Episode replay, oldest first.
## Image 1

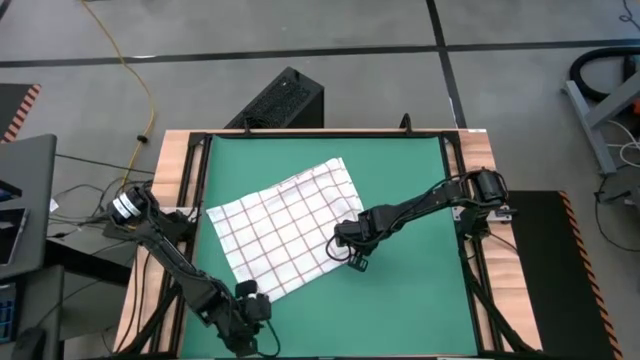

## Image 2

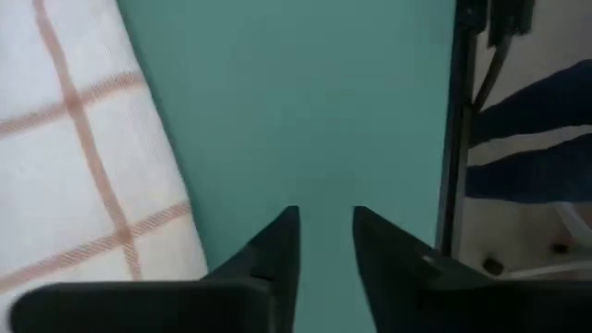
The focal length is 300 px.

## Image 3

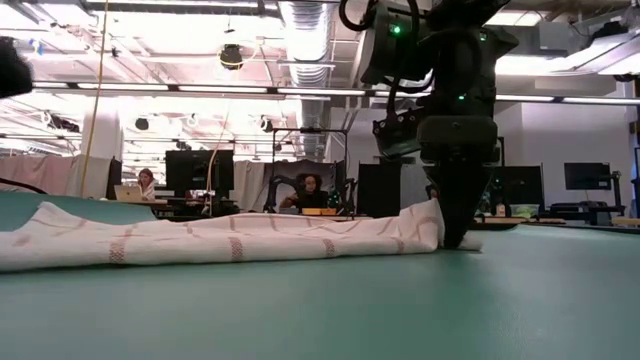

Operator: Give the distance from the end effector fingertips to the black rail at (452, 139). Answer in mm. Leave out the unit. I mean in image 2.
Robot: 105
